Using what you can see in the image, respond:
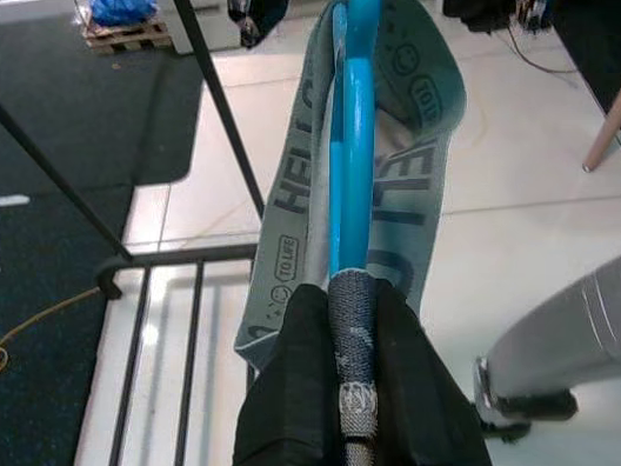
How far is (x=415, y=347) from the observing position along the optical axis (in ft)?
0.245

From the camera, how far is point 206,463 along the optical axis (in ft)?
2.610

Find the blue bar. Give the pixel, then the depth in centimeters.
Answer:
(352, 137), 10.4 centimeters

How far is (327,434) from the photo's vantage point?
0.212 feet

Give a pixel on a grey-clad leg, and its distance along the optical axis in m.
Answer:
[585, 326], 0.424 m

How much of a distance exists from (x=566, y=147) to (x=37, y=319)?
1.233m

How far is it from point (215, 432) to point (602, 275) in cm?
66.3

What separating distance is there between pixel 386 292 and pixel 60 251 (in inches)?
44.09

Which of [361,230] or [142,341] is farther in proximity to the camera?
[142,341]

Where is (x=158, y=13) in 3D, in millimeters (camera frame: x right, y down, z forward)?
(-473, -679, 1476)

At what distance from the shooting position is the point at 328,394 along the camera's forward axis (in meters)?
0.069

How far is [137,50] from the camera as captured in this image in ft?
4.930

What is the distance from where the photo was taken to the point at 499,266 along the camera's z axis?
0.976m

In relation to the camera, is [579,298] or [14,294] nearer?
[579,298]

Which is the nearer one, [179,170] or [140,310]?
[140,310]

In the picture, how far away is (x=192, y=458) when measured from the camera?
2.608ft

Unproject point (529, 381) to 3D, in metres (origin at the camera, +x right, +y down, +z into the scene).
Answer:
(0.239, 0.163, 0.520)

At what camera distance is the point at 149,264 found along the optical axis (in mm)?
900

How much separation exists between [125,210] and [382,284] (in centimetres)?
111.4
